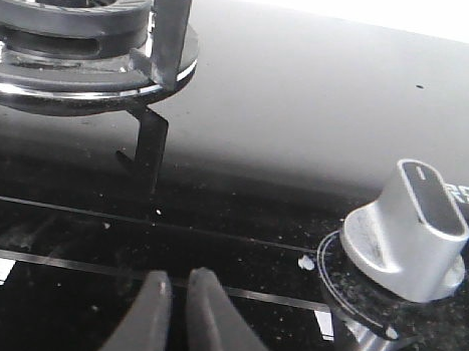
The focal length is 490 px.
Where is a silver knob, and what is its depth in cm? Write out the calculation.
Position in the image: (406, 239)
Opposite edges: (375, 281), (452, 198)
Apparent size = sqrt((452 - 375)^2 + (281 - 198)^2) = 113 px
True size: about 3.7 cm
Depth = focal length * true size / apparent size = 490 * 3.7 / 113 = 16.0 cm
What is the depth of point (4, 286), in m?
0.15
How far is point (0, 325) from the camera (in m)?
0.14
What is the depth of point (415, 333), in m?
0.17
